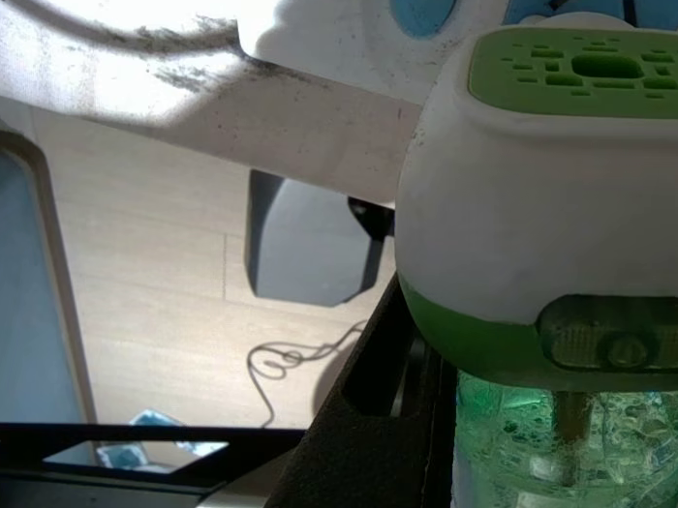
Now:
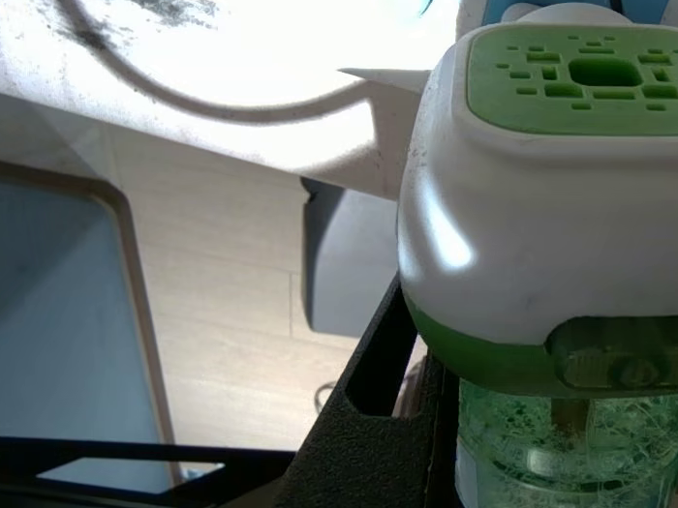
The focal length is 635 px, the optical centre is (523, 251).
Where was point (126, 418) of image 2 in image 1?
[42, 381]
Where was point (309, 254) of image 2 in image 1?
[254, 220]
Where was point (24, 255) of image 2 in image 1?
out of view
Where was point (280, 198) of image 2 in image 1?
[218, 160]
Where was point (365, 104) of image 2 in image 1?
hidden
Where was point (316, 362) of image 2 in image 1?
[249, 324]
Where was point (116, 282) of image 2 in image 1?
[32, 241]
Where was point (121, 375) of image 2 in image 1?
[38, 338]
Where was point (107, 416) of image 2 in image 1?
[23, 381]
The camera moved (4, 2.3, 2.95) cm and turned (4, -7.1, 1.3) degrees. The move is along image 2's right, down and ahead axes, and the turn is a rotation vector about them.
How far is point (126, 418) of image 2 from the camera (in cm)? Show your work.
In image 1: (42, 381)
Lens distortion: too large to triangulate
Depth: about 138.4 cm
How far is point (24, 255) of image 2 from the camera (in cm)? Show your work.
In image 1: out of view, so can't triangulate
Depth: about 100.6 cm
